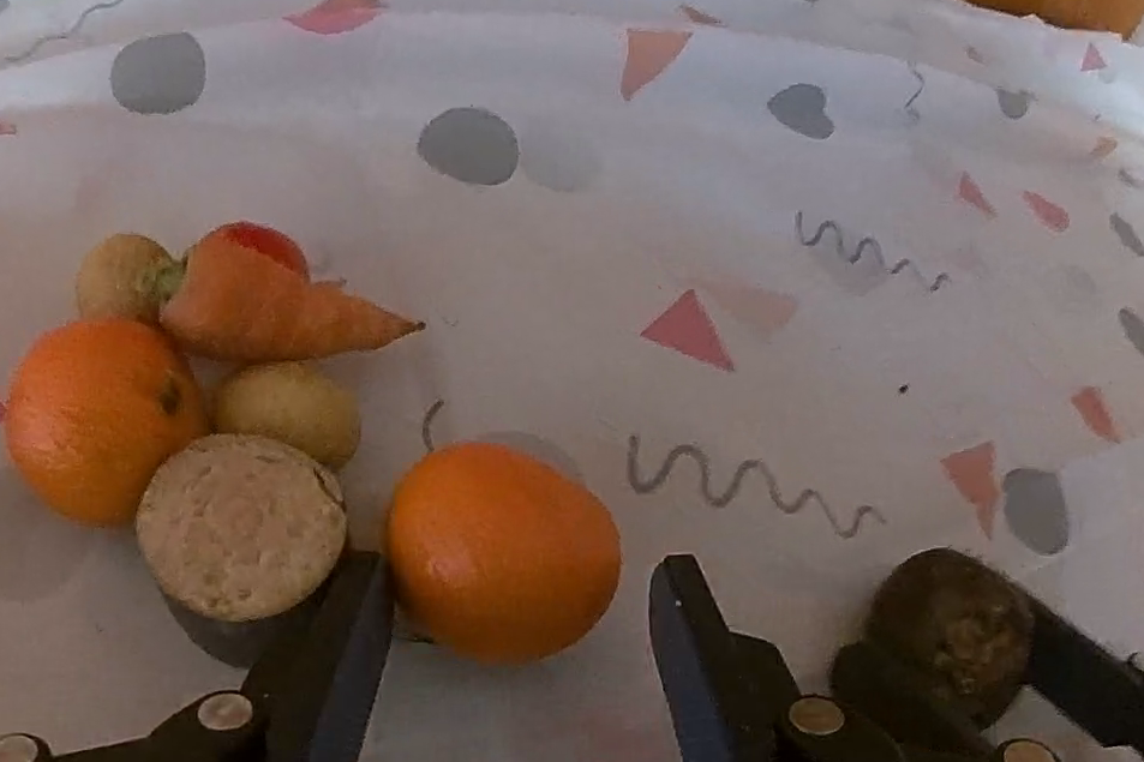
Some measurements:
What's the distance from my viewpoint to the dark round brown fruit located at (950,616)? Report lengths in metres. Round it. about 0.13 m
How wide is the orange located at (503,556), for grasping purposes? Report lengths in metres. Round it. about 0.04 m
